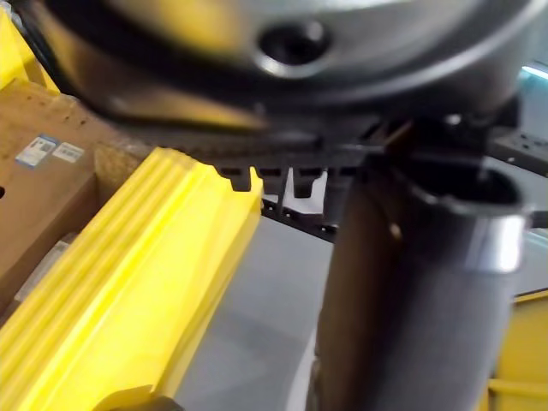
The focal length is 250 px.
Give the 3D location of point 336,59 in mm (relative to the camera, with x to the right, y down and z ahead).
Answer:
(8, -25, 40)

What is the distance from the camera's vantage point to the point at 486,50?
1.51 inches

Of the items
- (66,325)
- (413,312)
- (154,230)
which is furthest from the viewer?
(154,230)

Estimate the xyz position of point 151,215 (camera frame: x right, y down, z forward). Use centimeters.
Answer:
(-11.7, -0.6, 21.8)

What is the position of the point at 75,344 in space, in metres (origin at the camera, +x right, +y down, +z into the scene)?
(-0.152, 0.088, 0.181)

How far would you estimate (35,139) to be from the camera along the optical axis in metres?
0.446

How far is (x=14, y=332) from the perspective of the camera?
0.170 meters

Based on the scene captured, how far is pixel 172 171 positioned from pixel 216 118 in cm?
21.1

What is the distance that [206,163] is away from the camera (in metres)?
0.072

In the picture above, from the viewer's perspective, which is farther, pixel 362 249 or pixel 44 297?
pixel 44 297

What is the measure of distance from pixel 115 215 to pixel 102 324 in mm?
87

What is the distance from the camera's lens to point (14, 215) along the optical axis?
0.381 meters

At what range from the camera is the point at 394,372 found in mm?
42

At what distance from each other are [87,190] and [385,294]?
0.521 meters

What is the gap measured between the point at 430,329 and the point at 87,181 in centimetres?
52.7

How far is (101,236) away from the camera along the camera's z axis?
0.201 m

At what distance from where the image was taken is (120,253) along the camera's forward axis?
20.1 centimetres

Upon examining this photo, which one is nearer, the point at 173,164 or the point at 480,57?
the point at 480,57

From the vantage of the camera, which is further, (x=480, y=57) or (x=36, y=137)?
(x=36, y=137)

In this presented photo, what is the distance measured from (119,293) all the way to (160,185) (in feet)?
0.314

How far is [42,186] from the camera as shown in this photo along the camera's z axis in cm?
40.6

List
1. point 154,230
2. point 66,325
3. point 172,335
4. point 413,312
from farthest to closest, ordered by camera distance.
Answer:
point 172,335, point 154,230, point 66,325, point 413,312

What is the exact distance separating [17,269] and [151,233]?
30.0 centimetres
